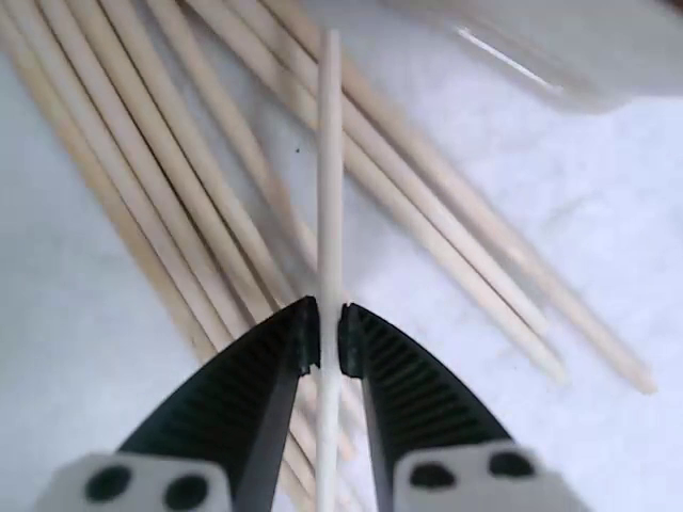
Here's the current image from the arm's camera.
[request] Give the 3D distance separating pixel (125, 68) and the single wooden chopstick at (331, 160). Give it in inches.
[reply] 2.5 in
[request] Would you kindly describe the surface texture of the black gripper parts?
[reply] They have a row of raised ridges running along them.
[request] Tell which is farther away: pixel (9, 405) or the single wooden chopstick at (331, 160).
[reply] pixel (9, 405)
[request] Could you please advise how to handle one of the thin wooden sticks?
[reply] Grip gently and avoid bending it
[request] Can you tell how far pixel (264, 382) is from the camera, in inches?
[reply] 4.1 in
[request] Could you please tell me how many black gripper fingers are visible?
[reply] Two
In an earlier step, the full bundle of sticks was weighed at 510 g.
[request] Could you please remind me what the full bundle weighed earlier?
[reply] 510 g
